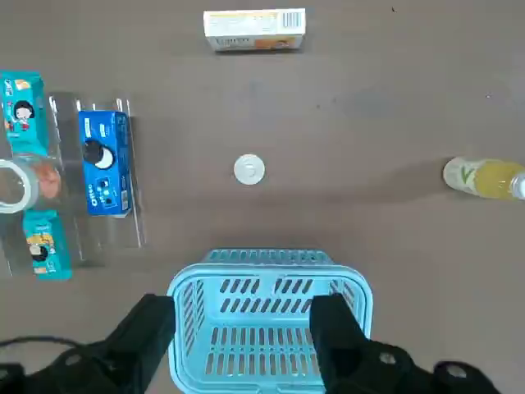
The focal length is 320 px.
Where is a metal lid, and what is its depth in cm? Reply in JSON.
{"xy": [248, 170], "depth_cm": 61.8}
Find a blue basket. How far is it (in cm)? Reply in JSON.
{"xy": [271, 324], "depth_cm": 68.1}
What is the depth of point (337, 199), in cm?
64.3
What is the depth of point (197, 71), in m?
0.588
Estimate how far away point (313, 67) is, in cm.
59.1
